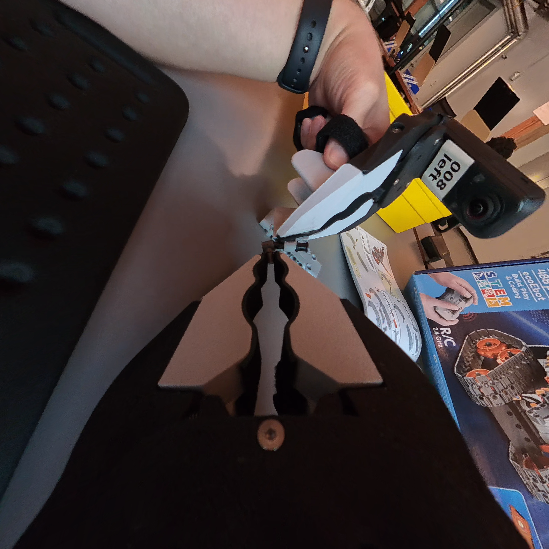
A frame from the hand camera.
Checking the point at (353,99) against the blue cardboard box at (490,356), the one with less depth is the point at (353,99).
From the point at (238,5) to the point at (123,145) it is 13.4cm.
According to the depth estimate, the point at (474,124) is 187.4cm from the camera.
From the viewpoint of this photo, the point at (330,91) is 18.9cm away.
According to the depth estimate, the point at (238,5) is 16.0cm from the camera.
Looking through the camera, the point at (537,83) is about 420.1cm away.
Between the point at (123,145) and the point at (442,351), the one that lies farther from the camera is the point at (442,351).
